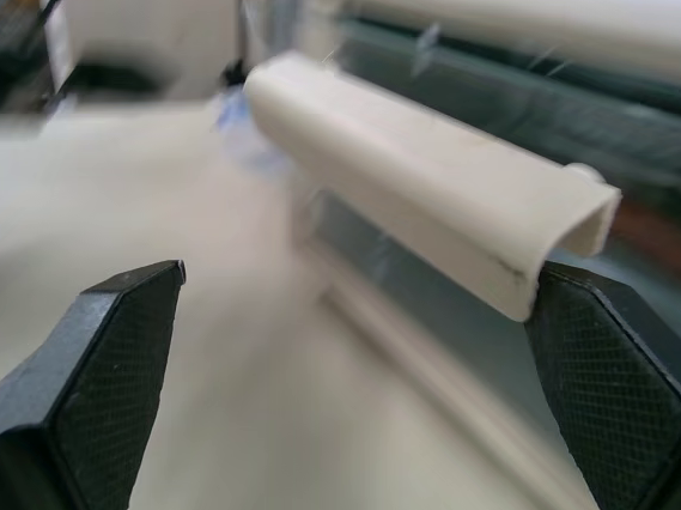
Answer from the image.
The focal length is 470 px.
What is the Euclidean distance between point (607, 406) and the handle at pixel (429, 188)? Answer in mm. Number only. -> 52
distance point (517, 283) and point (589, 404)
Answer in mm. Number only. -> 23
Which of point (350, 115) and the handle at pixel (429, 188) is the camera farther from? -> point (350, 115)
